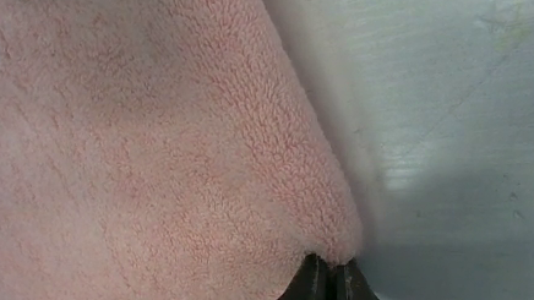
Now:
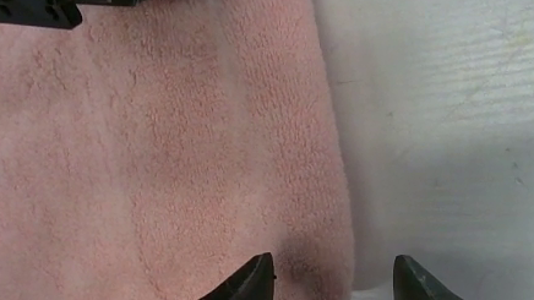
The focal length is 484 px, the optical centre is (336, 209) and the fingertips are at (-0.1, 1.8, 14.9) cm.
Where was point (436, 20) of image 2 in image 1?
[406, 12]
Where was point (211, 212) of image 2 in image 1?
[177, 229]
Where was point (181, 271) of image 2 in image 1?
[170, 293]
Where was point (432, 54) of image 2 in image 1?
[404, 56]
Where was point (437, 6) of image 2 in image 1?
out of view
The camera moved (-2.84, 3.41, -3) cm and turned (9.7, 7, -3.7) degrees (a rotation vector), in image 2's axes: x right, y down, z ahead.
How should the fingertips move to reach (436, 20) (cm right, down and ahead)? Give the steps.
In image 1: (406, 12)
Lens distortion: small
With the camera's turn undone = (406, 12) rotated by (-9.7, -7, 3.7) degrees = (353, 106)
Parallax in y = 106 − 20 = 86 px
Pixels from centre = 106 − 209 = -103 px
Depth = (focal length × move down − pixels from centre × move ahead) / parallax = (484 × 3.41 − (-103) × (-3)) / 86 = (1650.44 − 309) / 86 = 1341.44 / 86 = 15.6 cm
Right of the camera = (x − centre x) × depth / focal length = (436 − 336) × 15.6 / 484 = 3.2 cm
Down from the camera = (y − centre y) × depth / focal length = (20 − 209) × 15.6 / 484 = -6.1 cm
Offset = (right, down, depth) − fingertips = (3.2, -6.1, 15.6) − (-0.1, 1.8, 14.9) = (3.3, -7.9, 0.7) cm
Between the fingers? no
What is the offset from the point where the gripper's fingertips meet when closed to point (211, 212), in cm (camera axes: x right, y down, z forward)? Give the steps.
In image 1: (177, 229)
Lens distortion: small
With the camera's turn undone = (177, 229) rotated by (-9.7, -7, 3.7) degrees = (100, 302)
Parallax in x = 100 − 211 = -111 px
Pixels from centre = 100 − 336 = -236 px
Depth = (focal length × move right − pixels from centre × move ahead) / parallax = (484 × (-2.84) − (-236) × (-3)) / (-111) = (-1374.56 − 708) / (-111) = -2082.56 / (-111) = 18.8 cm
Right of the camera = (x − centre x) × depth / focal length = (211 − 336) × 18.8 / 484 = -4.9 cm
Down from the camera = (y − centre y) × depth / focal length = (212 − 209) × 18.8 / 484 = 0.1 cm
Offset = (right, down, depth) − fingertips = (-4.9, 0.1, 18.8) − (-0.1, 1.8, 14.9) = (-4.8, -1.7, 3.9) cm
Between the fingers? no
